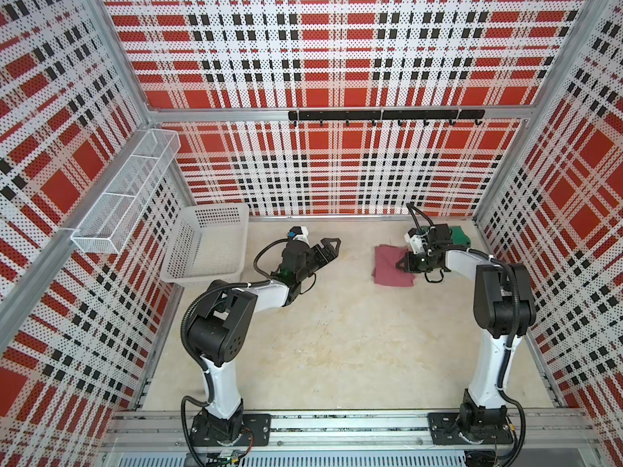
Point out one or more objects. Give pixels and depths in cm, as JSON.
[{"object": "aluminium base rail", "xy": [171, 430], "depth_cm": 76.4}, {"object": "white plastic laundry basket", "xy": [208, 242], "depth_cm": 115.9}]
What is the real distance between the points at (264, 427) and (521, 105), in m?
1.184
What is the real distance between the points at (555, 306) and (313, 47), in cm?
100.2
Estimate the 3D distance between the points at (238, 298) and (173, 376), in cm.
49.9
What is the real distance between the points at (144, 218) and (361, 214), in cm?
81.5
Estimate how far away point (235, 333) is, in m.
0.508
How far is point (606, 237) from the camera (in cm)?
70.5
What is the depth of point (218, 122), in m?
0.949
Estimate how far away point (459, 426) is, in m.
0.734
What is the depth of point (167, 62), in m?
0.814
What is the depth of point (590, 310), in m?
0.749
